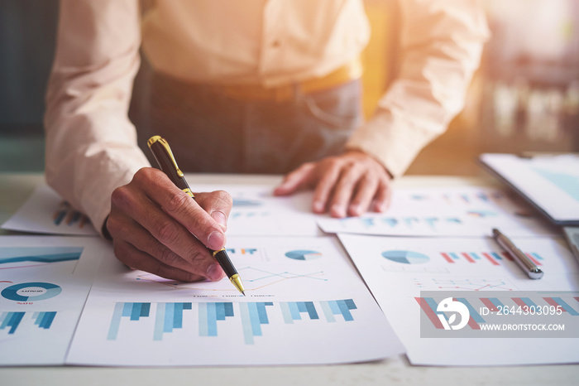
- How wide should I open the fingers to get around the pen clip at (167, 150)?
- 0.4cm
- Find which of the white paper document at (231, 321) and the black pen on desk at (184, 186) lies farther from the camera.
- the black pen on desk
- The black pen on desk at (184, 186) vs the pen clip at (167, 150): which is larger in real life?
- the black pen on desk
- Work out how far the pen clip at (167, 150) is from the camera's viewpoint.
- 58.4cm
